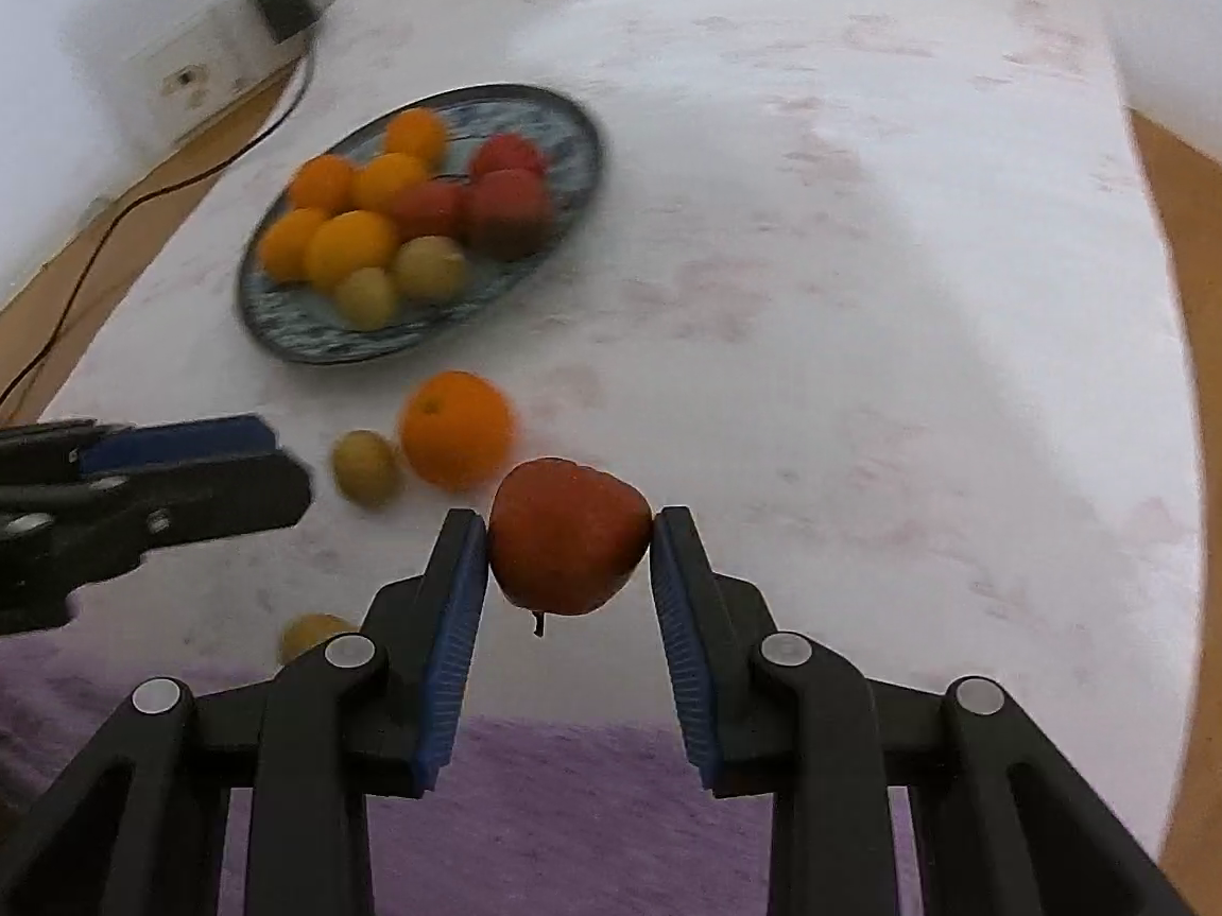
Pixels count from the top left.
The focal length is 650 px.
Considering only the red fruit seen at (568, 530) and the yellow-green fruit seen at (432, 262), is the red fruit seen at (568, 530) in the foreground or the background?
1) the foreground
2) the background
1
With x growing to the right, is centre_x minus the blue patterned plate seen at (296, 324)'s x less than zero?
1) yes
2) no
2
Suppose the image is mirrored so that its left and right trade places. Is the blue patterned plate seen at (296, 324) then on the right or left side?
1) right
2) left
1
